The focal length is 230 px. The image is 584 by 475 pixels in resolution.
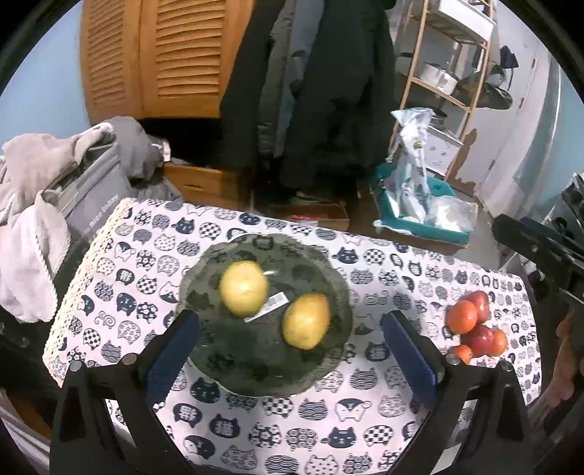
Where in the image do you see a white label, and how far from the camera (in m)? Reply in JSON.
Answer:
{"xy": [268, 307], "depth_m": 0.336}

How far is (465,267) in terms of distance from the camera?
418mm

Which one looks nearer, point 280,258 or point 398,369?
point 398,369

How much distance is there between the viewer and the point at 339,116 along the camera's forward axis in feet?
1.524

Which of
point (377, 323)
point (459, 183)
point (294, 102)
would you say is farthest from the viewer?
point (459, 183)

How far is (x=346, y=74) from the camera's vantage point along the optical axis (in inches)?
15.39

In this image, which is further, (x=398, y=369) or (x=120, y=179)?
(x=120, y=179)

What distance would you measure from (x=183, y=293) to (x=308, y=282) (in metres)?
0.205

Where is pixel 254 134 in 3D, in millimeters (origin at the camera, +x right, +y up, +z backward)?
(-95, 299, -541)

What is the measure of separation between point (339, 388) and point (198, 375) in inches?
7.73

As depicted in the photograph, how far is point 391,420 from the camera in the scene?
21.7cm

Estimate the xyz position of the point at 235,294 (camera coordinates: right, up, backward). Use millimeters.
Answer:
(-73, -64, -287)

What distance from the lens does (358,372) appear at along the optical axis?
276mm

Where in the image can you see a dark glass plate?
[330, 281]

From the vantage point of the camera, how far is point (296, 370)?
11.08 inches

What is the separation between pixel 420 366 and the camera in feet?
0.224

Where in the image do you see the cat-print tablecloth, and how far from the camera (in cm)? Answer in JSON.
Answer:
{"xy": [256, 431], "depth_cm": 20.9}

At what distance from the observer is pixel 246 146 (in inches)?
22.18

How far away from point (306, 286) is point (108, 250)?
14.91 inches

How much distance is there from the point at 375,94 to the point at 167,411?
76.2cm
